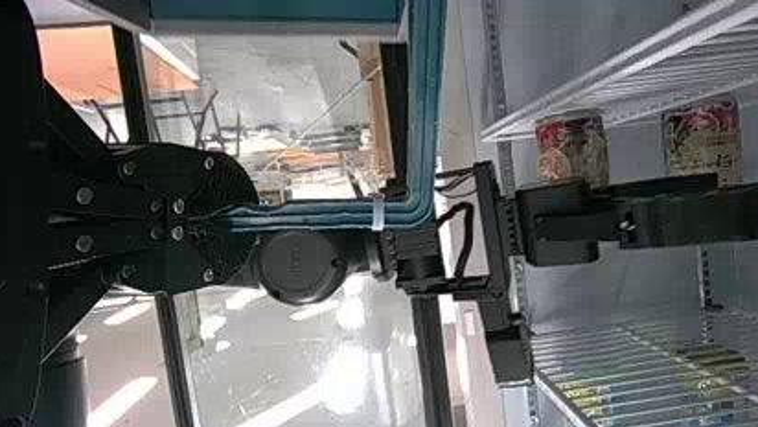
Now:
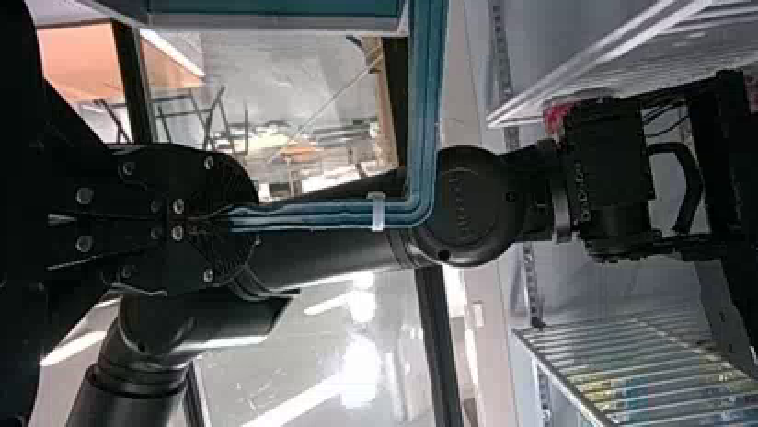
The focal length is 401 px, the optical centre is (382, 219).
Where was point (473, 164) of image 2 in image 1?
moved
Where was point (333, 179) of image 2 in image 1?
[324, 187]
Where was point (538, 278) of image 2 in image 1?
[527, 289]
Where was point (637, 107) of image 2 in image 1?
moved
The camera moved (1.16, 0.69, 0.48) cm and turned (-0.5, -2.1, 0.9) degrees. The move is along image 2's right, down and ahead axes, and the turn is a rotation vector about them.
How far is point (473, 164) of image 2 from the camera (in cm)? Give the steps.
Same point in image 1: it moved, so can't triangulate
Estimated depth ≈ 22.6 cm
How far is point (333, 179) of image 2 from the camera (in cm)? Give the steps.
Same point in image 1: (324, 187)
Lens distortion: small
Without the rotation = (324, 187) rotated by (0.5, 2.1, -0.9) degrees = (338, 184)
Disparity in x = 338 − 333 = 5 px, too small to triangulate
Estimated depth ≈ 68.2 cm
